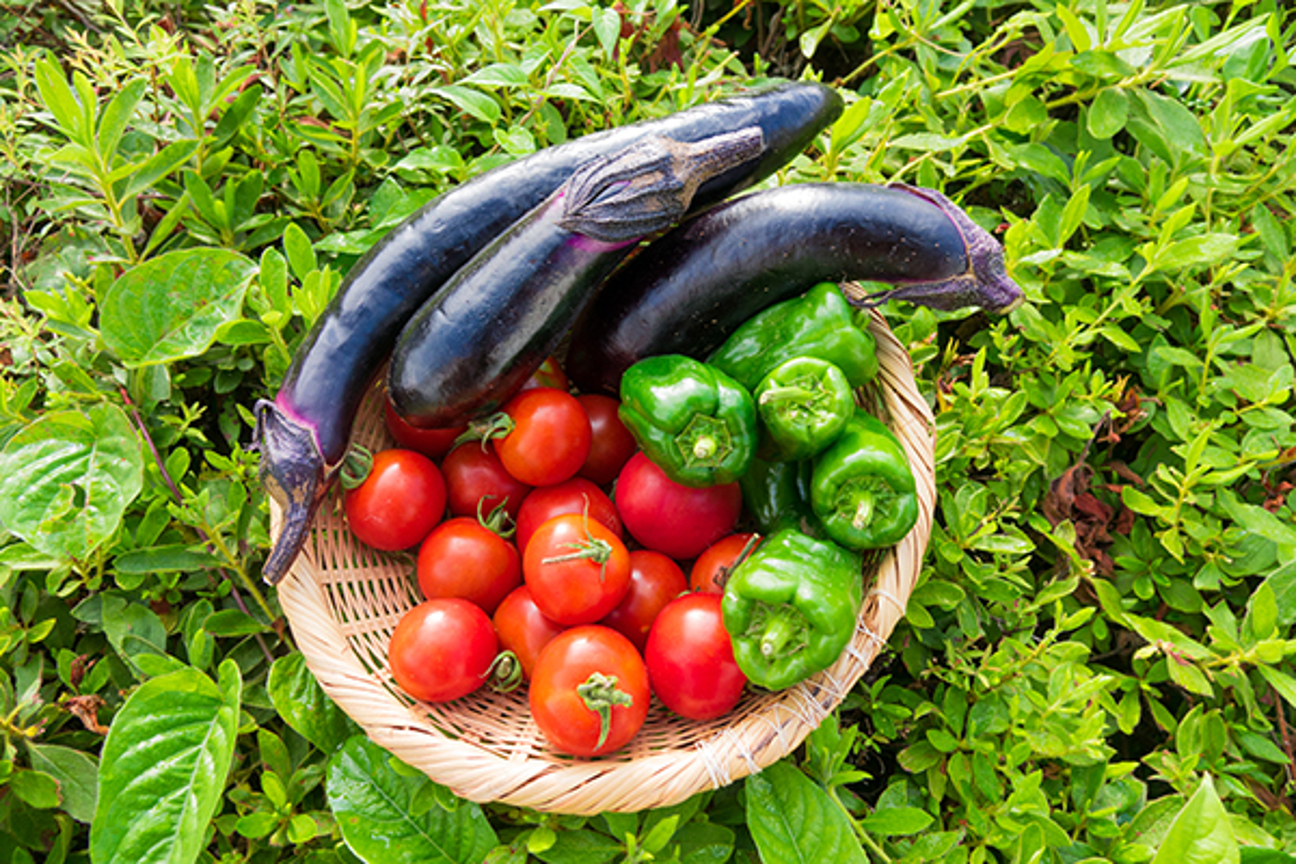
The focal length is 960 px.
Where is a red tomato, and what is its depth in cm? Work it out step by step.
Location: (590, 692)
Endpoints: (582, 754), (597, 625)
Size in the image = √((597 − 582)² + (754 − 625)²) = 130 px
Actual size ≈ 5.0 cm
Distance = focal length × actual size ÷ size in the image = 960 × 5.0 ÷ 130 = 36.9 cm
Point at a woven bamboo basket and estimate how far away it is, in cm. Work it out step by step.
Location: (506, 733)
Endpoints: (331, 694), (901, 616)
Size in the image = √((901 − 331)² + (694 − 616)²) = 575 px
Actual size ≈ 22.7 cm
Distance = focal length × actual size ÷ size in the image = 960 × 22.7 ÷ 575 = 37.9 cm
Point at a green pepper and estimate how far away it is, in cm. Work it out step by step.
Location: (800, 338)
Endpoints: (707, 359), (871, 333)
Size in the image = √((871 − 707)² + (359 − 333)²) = 166 px
Actual size ≈ 7.2 cm
Distance = focal length × actual size ÷ size in the image = 960 × 7.2 ÷ 166 = 41.6 cm
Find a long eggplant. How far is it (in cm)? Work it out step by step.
Location: (441, 253)
Endpoints: (255, 435), (817, 85)
Size in the image = √((817 − 255)² + (435 − 85)²) = 662 px
Actual size ≈ 29.2 cm
Distance = focal length × actual size ÷ size in the image = 960 × 29.2 ÷ 662 = 42.3 cm
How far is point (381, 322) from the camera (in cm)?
42.0
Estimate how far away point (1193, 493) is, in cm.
43.5
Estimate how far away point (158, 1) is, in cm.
53.8
